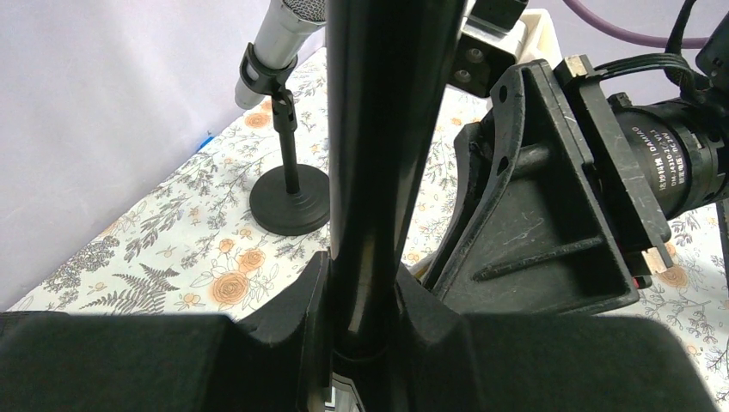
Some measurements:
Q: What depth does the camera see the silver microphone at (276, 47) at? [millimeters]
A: 289 mm.
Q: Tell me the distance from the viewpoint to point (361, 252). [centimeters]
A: I'd estimate 8.6 cm.
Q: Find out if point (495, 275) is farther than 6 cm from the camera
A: Yes.
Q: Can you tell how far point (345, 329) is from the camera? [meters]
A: 0.114 m from the camera.
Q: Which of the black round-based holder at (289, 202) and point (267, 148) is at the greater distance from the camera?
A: Farther: point (267, 148)
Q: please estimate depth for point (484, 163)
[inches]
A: I'd estimate 7.5 in.
